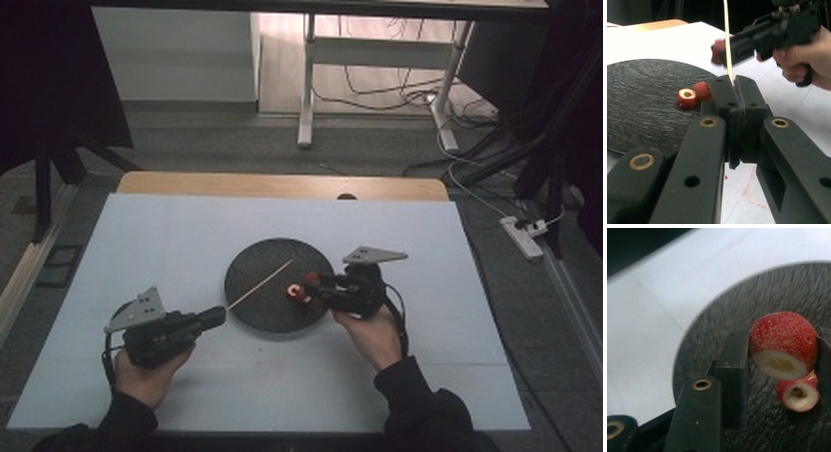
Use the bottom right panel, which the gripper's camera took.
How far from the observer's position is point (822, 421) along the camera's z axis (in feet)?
0.455

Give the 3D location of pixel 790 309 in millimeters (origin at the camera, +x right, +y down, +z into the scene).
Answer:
(70, -31, 220)

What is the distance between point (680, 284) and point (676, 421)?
1.078ft

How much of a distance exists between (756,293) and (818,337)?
0.170 metres

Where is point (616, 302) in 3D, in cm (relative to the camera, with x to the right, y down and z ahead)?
(-16.0, -6.0, 40.5)

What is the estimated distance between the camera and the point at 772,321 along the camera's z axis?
0.092m

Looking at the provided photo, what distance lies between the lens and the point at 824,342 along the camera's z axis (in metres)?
0.083

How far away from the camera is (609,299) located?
1.388 ft

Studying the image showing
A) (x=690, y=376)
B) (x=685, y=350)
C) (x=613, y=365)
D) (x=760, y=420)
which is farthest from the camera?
(x=613, y=365)

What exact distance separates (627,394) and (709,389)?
210 mm

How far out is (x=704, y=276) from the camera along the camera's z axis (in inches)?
14.05

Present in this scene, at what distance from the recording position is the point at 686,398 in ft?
0.216

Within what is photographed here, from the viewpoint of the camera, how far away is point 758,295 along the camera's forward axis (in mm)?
247

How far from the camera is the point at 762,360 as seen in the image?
94mm

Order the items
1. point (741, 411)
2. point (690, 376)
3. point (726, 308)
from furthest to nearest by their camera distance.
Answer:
point (726, 308), point (690, 376), point (741, 411)

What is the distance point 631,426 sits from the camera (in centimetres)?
6.2

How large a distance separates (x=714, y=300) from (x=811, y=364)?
18.4 centimetres

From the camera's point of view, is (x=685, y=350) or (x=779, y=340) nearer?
(x=779, y=340)

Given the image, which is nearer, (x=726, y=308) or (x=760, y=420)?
(x=760, y=420)

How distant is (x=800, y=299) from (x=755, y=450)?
0.147 meters

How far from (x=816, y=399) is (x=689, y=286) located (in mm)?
266

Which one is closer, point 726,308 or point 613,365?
point 726,308

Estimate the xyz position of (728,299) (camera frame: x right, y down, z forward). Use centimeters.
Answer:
(1.1, -4.5, 25.7)
